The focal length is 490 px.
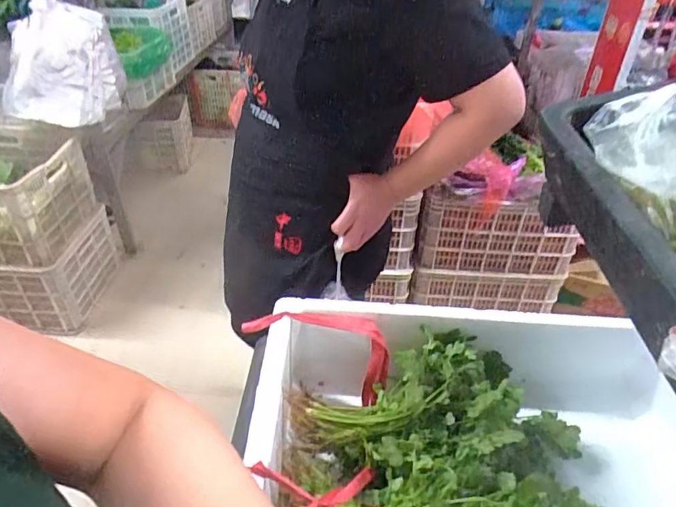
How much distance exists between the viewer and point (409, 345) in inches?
28.89

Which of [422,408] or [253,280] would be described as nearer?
[422,408]

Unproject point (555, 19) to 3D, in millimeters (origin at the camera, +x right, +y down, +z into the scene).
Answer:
(1071, -1156, 2386)

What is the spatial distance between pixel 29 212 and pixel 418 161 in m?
1.279

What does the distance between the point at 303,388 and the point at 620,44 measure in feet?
4.381

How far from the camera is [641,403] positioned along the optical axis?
776 mm

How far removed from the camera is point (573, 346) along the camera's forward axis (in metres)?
0.728

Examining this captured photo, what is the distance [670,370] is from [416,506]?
14.24 inches

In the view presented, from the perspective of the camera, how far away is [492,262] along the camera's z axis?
1631 mm

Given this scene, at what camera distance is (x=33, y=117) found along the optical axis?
1598 mm

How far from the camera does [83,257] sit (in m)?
1.778

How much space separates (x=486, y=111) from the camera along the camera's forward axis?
2.206 feet

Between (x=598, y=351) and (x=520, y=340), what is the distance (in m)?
0.125

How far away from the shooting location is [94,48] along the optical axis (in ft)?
5.031

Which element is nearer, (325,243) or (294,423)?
(294,423)

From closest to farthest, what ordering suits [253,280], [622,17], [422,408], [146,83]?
[422,408], [253,280], [622,17], [146,83]

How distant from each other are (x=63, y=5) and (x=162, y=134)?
100.5cm

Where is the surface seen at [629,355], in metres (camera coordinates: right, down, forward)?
(0.430, 0.150, 0.729)

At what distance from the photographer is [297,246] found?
0.886 metres

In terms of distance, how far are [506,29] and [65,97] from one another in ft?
5.280

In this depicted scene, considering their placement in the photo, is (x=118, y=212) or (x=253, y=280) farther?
(x=118, y=212)

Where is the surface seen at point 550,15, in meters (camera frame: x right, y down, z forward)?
(1.020, -1.141, 2.322)

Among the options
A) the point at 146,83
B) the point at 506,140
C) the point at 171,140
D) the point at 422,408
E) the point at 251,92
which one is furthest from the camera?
the point at 171,140
